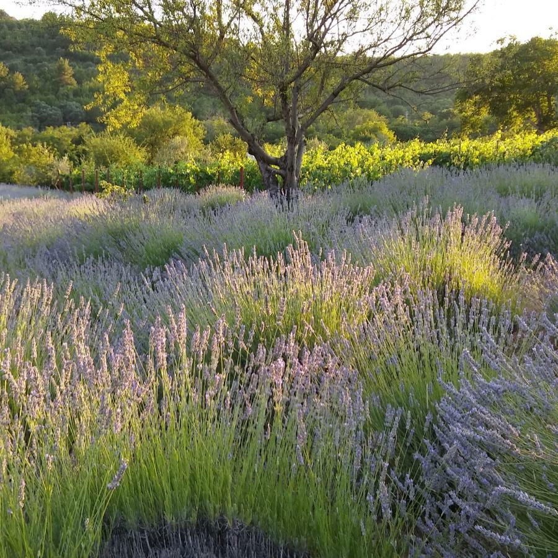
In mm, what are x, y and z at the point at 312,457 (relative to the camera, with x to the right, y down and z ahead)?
(113, 609, 1675)

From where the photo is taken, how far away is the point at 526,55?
3438cm

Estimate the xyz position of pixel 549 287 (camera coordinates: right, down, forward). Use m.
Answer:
(1.84, 0.06, 3.35)

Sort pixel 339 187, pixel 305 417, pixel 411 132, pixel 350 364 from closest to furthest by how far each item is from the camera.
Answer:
pixel 305 417
pixel 350 364
pixel 339 187
pixel 411 132

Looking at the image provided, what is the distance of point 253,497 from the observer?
1564 millimetres

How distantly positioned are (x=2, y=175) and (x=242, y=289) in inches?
1113

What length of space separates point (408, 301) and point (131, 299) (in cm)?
217

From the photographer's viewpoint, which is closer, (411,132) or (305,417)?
(305,417)

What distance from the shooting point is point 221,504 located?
1591mm

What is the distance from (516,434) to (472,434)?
124mm

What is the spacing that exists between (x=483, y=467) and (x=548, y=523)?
0.81ft

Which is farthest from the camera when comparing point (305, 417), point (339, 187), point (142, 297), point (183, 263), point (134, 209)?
point (339, 187)

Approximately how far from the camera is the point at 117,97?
9.62 metres

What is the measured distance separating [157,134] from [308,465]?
3099 cm

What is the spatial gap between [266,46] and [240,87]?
0.93 meters

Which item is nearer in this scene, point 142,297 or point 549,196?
point 142,297

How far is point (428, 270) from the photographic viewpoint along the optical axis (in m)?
3.68

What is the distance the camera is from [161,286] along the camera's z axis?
396cm

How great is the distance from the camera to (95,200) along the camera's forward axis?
1004 centimetres

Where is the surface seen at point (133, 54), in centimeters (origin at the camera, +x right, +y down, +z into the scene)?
(-256, -396, 867)

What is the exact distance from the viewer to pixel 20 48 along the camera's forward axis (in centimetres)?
6406

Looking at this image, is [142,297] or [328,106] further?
[328,106]

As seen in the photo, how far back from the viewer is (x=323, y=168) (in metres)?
12.1
